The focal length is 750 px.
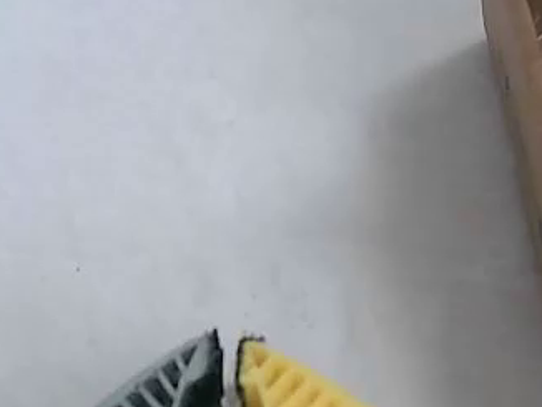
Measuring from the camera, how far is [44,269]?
0.230 metres

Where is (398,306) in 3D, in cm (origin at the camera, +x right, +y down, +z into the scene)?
(3.3, 2.6, 19.1)

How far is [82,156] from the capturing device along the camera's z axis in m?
0.251

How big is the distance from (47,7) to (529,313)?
220 millimetres

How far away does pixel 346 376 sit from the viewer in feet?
0.608

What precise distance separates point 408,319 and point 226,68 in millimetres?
111

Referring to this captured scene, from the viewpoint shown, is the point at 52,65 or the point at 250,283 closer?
the point at 250,283

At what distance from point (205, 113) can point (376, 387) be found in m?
0.109

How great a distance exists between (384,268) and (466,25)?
0.086 m

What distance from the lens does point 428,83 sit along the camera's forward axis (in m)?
0.226

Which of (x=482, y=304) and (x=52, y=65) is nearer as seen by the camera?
(x=482, y=304)

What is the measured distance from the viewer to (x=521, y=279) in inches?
7.31

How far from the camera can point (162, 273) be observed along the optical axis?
0.217m

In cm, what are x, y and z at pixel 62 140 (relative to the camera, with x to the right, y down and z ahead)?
(-7.1, -2.2, 25.8)

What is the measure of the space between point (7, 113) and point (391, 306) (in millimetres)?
162

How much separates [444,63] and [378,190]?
4.8 centimetres

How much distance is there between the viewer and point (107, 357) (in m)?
0.207

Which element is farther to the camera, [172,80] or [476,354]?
[172,80]

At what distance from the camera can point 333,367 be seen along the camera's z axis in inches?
7.37

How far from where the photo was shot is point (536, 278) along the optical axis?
0.606 feet

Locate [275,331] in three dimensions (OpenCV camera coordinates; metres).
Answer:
(0.001, 0.034, 0.197)
